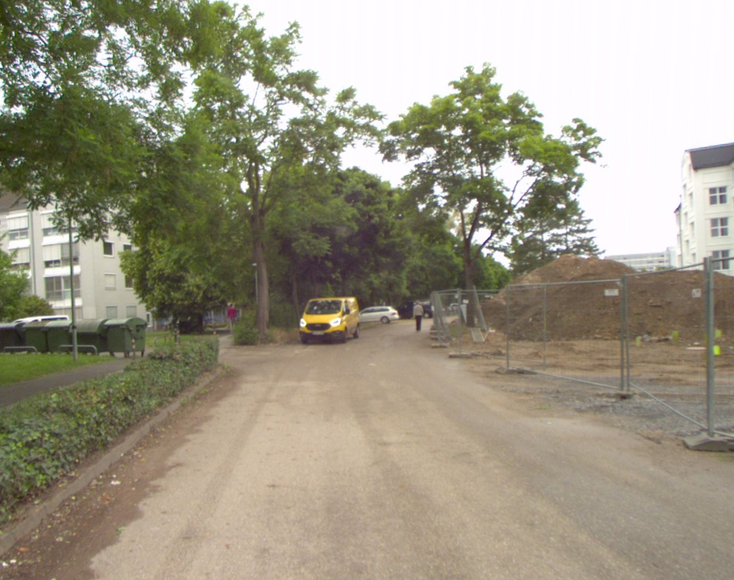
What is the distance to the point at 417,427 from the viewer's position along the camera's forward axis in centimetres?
775

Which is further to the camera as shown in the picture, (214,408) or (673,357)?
(673,357)

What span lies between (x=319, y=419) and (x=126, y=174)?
4.49 metres

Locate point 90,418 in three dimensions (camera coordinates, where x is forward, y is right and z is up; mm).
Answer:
(5128, -2818, -1293)

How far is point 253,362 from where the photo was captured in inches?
690

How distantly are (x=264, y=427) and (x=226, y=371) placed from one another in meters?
7.34

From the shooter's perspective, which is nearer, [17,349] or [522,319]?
[17,349]

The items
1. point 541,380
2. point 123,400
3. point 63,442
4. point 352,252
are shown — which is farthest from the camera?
point 352,252

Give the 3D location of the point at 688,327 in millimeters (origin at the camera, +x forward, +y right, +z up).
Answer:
(18810, 10143, -1250)

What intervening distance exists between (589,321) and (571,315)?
1148 mm

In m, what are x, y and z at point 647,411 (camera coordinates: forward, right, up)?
(8.83, 4.20, -1.88)

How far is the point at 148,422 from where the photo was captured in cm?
710

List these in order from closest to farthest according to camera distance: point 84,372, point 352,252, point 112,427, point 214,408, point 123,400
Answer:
point 112,427 < point 123,400 < point 214,408 < point 84,372 < point 352,252

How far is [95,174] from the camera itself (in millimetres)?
5157

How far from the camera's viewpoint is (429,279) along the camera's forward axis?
7205 cm

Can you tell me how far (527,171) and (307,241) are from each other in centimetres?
874

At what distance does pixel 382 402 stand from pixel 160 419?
3912 mm

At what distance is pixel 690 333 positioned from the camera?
18441mm

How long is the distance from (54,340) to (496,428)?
18.0 meters

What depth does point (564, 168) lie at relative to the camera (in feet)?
68.9

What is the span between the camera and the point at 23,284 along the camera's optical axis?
36.6m

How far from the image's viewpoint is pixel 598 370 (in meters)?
13.2
